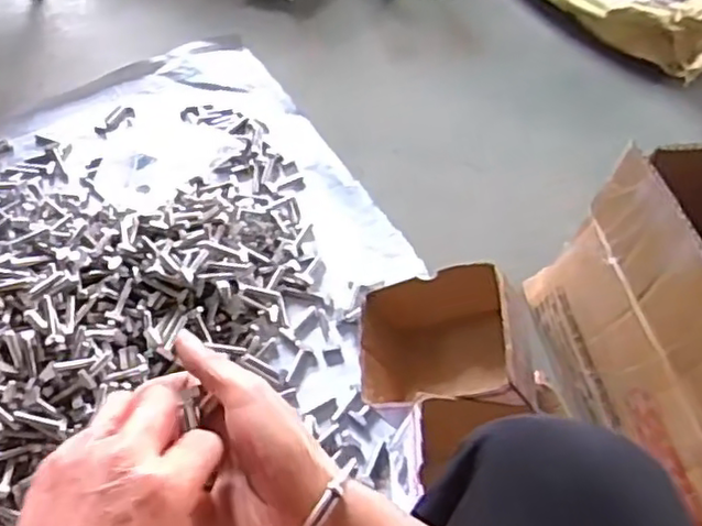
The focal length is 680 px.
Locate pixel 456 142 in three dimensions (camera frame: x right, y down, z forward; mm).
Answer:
(148, -188, 1114)

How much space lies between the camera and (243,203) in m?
0.900

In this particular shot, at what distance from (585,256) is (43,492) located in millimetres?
618

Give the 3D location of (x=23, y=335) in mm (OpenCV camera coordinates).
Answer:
(-345, 76, 666)

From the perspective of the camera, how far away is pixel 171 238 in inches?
31.59

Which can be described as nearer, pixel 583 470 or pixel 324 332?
pixel 583 470

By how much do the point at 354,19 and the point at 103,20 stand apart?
423 mm

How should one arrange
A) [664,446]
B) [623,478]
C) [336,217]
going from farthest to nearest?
[336,217] → [664,446] → [623,478]

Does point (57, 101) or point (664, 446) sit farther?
point (57, 101)

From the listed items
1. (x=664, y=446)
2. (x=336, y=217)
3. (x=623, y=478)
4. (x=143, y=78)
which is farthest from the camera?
(x=143, y=78)

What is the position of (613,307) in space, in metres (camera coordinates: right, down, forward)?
(0.239, 0.041, 0.733)

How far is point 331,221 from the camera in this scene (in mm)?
906

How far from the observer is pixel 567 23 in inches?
47.11

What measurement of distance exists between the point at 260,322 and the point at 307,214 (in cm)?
17.8

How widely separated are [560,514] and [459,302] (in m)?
0.377

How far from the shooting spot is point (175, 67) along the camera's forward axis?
1022 millimetres

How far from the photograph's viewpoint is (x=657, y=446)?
2.260 ft

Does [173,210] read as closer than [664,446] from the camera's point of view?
No

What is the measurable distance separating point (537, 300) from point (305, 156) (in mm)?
347

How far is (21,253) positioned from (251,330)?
27.8cm

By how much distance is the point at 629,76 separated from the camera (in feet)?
3.720

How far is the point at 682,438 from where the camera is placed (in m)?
0.664

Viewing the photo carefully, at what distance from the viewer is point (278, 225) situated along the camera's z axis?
877 millimetres
